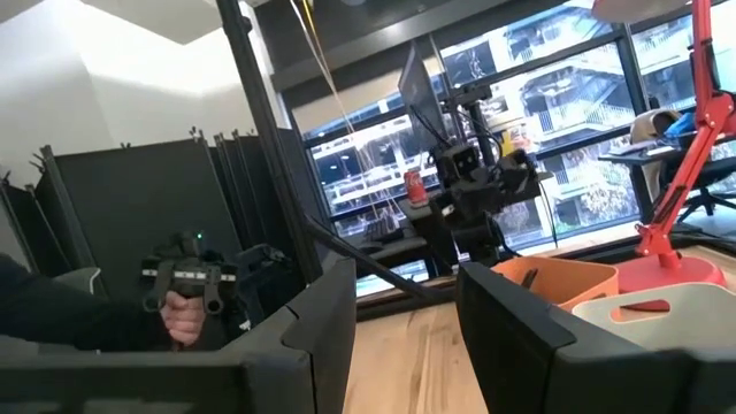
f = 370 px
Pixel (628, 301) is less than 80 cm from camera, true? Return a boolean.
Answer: true
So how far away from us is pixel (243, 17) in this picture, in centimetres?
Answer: Depth: 75.3 cm.
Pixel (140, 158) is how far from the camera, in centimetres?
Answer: 208.9 cm from the camera.
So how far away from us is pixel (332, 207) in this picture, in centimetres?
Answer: It's roughly 367.9 cm from the lens.
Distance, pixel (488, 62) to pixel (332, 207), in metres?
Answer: Somewhere around 2.010 m.
